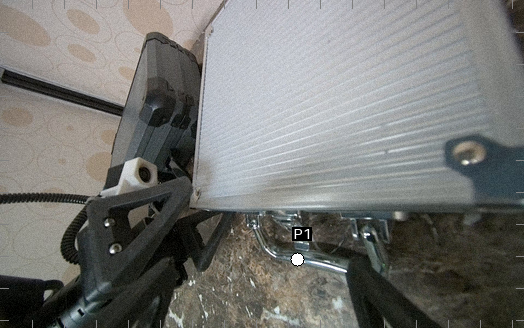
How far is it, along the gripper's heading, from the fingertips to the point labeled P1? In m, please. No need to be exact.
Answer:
about 0.04 metres
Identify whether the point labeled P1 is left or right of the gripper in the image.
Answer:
right
